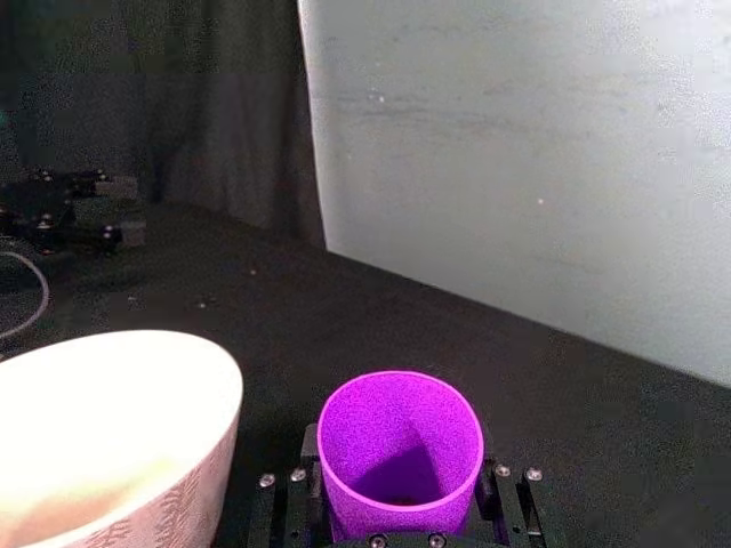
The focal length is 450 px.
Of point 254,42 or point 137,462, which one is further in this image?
point 254,42

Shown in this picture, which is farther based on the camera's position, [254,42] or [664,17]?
[254,42]

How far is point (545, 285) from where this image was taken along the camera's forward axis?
0.71 meters

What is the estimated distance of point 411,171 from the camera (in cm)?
82.3

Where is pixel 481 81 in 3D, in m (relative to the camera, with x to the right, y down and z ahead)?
(0.178, -0.295, 0.683)

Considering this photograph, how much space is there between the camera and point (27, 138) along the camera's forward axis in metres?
0.70

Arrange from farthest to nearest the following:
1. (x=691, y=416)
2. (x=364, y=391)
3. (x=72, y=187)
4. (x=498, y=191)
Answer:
(x=498, y=191) > (x=72, y=187) > (x=691, y=416) > (x=364, y=391)

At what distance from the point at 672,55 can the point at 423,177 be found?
15.46 inches

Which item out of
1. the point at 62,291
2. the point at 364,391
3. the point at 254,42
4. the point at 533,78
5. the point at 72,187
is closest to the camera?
the point at 364,391

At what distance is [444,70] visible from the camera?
28.32 inches

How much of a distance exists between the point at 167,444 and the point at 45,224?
0.20 metres

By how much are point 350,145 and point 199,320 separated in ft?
1.94

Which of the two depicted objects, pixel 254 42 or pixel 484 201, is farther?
pixel 254 42

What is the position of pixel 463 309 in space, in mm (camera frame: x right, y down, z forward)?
(93, 33, 426)

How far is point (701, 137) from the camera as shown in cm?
52.2

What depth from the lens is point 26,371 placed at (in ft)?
0.72

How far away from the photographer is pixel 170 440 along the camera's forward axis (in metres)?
0.25

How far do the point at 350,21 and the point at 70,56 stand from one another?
0.47m

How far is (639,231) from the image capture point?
594 millimetres

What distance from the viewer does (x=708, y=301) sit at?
1.849ft

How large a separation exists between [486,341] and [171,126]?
724mm

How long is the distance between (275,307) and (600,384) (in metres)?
0.29

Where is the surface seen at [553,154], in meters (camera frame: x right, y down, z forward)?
(0.270, -0.172, 0.641)
